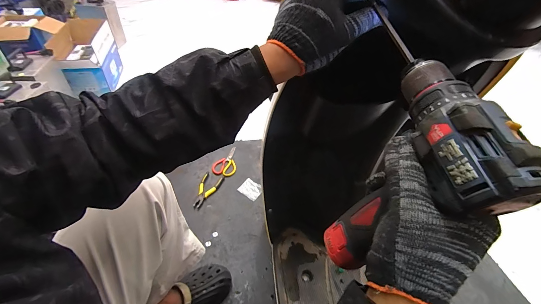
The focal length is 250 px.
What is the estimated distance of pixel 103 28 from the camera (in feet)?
5.035

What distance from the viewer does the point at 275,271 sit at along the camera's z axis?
608 millimetres

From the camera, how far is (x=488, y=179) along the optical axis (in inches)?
6.22

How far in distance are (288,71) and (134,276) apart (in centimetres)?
46.4

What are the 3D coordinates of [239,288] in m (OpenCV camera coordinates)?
(-0.103, 0.458, 0.849)

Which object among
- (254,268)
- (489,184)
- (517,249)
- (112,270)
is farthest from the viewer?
(517,249)

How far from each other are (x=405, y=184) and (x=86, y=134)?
321 millimetres

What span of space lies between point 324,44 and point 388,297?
0.259 m

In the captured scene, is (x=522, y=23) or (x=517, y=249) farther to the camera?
(x=517, y=249)

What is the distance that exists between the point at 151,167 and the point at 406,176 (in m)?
0.290

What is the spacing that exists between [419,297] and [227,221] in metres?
0.906

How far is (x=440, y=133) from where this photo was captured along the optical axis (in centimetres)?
18.7

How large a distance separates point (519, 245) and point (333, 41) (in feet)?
4.238

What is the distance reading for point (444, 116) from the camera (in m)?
0.188

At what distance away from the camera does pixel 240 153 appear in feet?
4.283

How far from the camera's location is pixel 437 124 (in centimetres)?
19.0

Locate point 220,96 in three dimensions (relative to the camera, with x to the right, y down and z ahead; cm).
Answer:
(-5.9, -6.5, 29.7)

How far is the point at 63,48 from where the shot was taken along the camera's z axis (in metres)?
1.472

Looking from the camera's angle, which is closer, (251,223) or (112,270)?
(112,270)

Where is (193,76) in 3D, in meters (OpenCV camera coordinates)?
(-0.089, -0.086, 0.291)

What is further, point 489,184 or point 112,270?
point 112,270

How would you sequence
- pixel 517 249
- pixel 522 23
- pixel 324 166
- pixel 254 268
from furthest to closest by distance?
pixel 517 249 → pixel 254 268 → pixel 324 166 → pixel 522 23

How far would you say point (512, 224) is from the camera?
1.075 m
